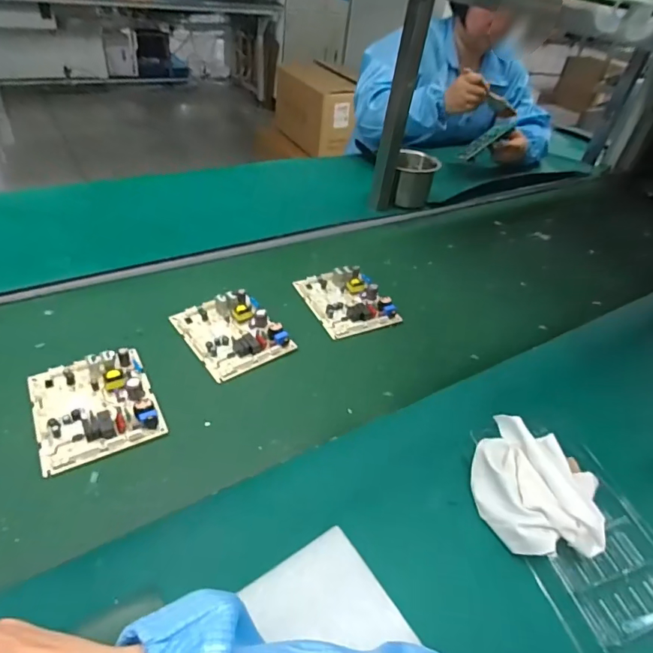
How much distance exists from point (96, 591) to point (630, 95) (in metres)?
1.620

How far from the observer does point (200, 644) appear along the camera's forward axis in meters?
0.211

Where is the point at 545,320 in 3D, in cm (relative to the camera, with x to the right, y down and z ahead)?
(35.7, -1.0, 74.3)

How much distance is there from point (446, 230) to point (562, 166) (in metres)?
0.673

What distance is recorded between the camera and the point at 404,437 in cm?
48.8

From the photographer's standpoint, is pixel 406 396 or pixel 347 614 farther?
pixel 406 396

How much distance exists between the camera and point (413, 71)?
0.792 meters

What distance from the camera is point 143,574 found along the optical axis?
372 millimetres

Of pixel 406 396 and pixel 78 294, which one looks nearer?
pixel 406 396

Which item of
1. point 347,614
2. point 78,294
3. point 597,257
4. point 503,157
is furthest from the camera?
point 503,157

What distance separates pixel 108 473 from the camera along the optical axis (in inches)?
17.91

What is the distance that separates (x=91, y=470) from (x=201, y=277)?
34.9cm

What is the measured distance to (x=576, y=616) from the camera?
388mm

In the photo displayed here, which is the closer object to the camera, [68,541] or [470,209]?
[68,541]

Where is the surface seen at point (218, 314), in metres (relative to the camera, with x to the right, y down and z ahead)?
(-0.155, -0.018, 0.650)

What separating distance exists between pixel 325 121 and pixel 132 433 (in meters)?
2.044

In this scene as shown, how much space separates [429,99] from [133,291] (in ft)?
2.783

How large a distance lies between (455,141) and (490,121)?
0.111 metres

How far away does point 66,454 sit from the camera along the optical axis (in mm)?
461

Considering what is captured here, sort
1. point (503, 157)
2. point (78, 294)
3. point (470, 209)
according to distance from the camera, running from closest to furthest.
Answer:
point (78, 294) < point (470, 209) < point (503, 157)

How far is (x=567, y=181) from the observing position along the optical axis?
1290 millimetres

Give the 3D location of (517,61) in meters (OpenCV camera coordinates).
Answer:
(0.551, -0.763, 1.313)

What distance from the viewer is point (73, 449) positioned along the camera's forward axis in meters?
0.468
